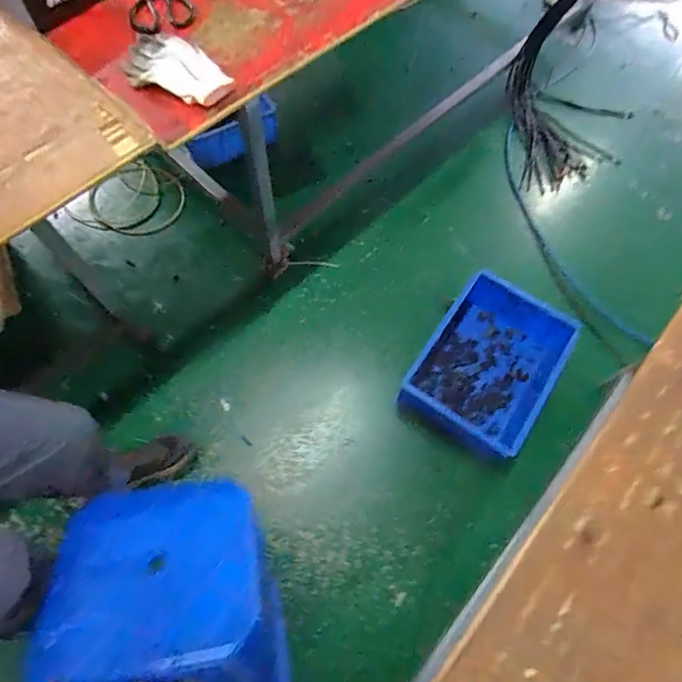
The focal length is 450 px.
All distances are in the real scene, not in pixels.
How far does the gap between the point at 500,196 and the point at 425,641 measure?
157.9cm

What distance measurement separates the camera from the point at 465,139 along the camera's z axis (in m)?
1.864

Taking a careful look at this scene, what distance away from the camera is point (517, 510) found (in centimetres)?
129.5

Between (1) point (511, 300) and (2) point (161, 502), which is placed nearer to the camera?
(2) point (161, 502)

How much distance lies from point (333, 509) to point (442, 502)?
31.6 cm

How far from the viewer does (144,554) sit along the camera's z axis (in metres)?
0.737

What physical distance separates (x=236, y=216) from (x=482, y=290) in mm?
878

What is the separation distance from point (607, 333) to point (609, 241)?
1.246 feet

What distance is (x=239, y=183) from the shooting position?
153.9cm

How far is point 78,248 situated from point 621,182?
80.38 inches

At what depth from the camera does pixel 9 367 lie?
4.435ft

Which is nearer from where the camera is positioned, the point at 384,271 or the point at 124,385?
the point at 124,385

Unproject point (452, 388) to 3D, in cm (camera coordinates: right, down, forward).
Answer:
(35.5, 15.0, 144.0)

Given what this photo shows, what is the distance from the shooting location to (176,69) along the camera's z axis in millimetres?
825

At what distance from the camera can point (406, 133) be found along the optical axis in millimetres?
1697

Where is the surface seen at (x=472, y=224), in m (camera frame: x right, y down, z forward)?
(0.518, -0.461, 1.790)

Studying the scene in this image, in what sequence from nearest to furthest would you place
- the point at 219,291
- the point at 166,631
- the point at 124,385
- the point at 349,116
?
1. the point at 166,631
2. the point at 124,385
3. the point at 219,291
4. the point at 349,116

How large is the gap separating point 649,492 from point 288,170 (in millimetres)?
1663

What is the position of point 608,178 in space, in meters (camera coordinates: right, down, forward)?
(1.067, -0.648, 1.806)

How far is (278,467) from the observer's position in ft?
4.396

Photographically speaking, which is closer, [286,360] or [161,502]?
[161,502]

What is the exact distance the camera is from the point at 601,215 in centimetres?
174.2

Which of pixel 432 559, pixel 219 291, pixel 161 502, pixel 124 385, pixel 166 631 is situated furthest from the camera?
pixel 219 291
